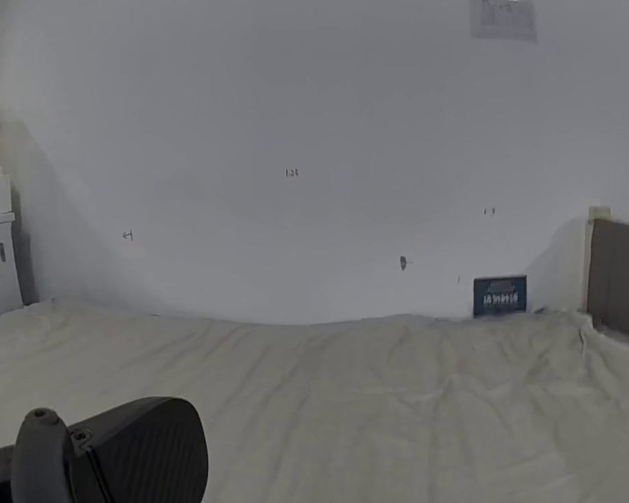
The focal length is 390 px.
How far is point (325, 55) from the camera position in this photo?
1098 mm

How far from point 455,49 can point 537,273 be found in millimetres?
769

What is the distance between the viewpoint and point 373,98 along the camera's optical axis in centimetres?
109.5

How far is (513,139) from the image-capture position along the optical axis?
1.030 m

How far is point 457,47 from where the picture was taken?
1.011 m

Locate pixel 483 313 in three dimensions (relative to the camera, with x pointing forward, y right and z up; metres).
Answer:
(1.149, 0.529, -0.209)

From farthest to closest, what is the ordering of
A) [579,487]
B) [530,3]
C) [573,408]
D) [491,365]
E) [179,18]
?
[179,18], [530,3], [491,365], [573,408], [579,487]

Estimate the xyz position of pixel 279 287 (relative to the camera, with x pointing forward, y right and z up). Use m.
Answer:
(1.262, -0.114, -0.117)

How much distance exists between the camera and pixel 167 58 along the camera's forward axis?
3.939ft

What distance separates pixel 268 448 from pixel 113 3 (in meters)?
1.563

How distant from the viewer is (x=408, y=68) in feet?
3.463

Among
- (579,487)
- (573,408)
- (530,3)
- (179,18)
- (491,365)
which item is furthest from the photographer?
(179,18)

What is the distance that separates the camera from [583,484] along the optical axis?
1.279 feet

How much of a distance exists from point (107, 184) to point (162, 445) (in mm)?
1492

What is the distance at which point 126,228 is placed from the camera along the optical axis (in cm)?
135.1

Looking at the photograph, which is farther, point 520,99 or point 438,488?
point 520,99

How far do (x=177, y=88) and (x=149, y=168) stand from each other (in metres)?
0.288

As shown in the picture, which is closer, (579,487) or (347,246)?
(579,487)

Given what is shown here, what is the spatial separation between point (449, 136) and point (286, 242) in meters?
0.602

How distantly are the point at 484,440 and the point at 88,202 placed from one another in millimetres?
1495

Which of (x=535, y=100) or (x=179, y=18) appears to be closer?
(x=535, y=100)

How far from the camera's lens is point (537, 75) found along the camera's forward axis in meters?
0.972

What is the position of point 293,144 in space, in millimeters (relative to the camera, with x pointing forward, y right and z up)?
(1169, -73, 324)
